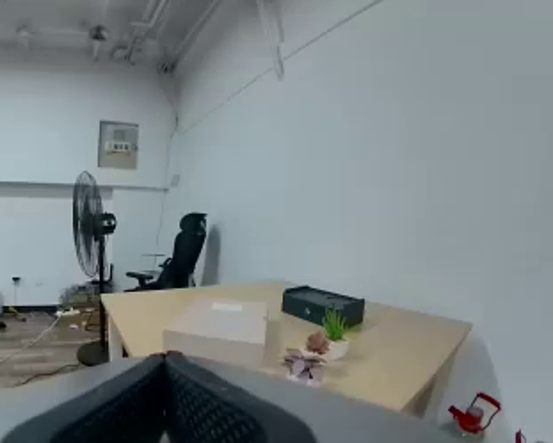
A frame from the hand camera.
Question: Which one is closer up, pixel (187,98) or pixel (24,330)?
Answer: pixel (24,330)

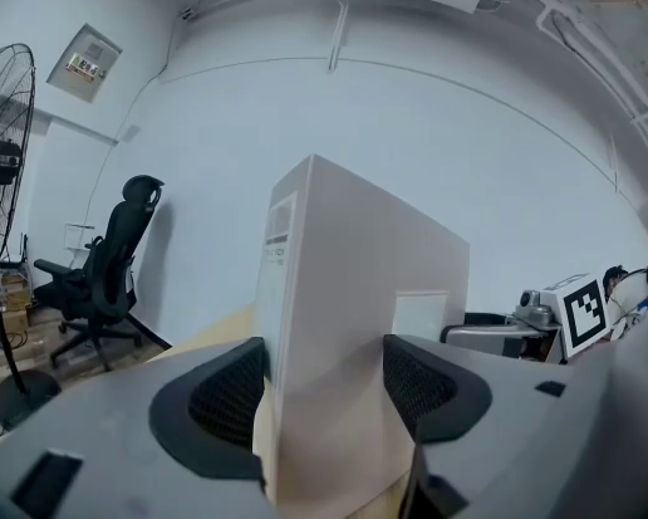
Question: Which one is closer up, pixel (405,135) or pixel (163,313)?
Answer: pixel (405,135)

